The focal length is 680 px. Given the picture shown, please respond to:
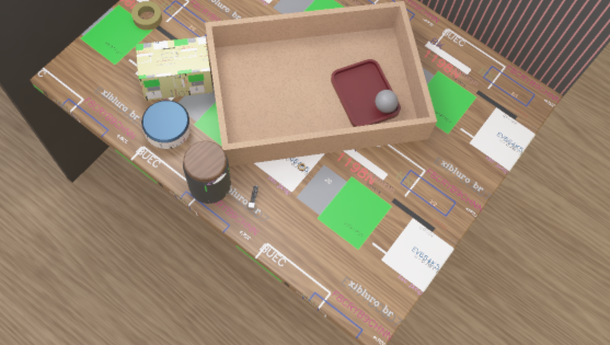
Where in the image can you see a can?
[165,124]

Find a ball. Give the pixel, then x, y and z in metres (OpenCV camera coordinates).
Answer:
[387, 101], at (0.151, -0.131, 1.242)

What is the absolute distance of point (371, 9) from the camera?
1.282 meters

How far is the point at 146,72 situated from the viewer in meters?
1.196

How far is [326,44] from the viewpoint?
4.367 feet

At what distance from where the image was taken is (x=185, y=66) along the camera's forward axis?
3.954 ft

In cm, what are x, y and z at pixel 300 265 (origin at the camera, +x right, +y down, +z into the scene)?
(-0.7, 15.9, 116.5)

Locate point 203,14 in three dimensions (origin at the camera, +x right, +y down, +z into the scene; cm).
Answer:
(-20.2, -31.3, 134.4)

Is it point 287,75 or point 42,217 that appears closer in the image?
point 287,75

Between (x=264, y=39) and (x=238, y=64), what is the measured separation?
0.234 feet

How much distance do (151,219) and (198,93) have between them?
80.2 cm

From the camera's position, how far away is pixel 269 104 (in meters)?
1.274

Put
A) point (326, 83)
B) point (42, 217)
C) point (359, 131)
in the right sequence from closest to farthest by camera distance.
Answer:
point (359, 131)
point (326, 83)
point (42, 217)

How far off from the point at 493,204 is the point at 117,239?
111.7 centimetres

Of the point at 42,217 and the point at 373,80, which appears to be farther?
the point at 42,217

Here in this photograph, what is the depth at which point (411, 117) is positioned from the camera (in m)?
1.280

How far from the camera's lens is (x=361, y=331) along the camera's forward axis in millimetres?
1129

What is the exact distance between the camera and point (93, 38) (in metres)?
1.310

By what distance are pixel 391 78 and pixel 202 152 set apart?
1.375ft
